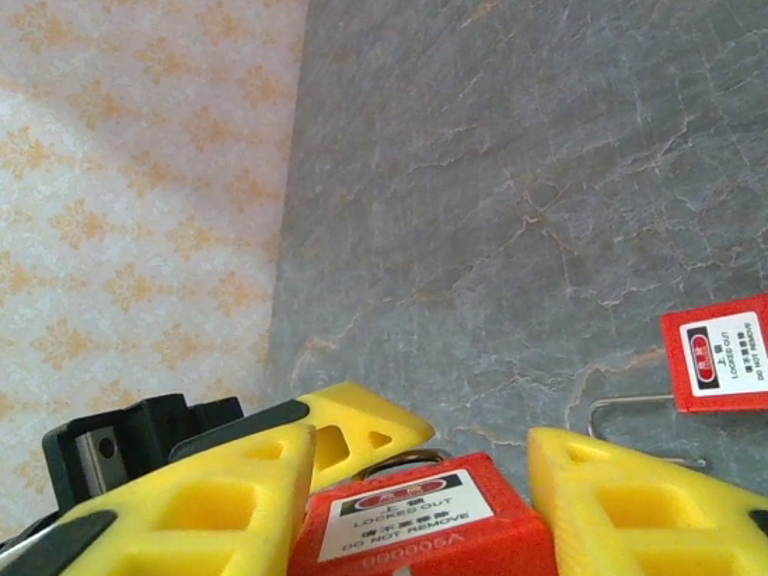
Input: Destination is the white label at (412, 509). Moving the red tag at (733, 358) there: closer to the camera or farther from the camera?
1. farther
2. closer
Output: 2
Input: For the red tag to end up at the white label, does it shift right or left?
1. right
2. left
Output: 2
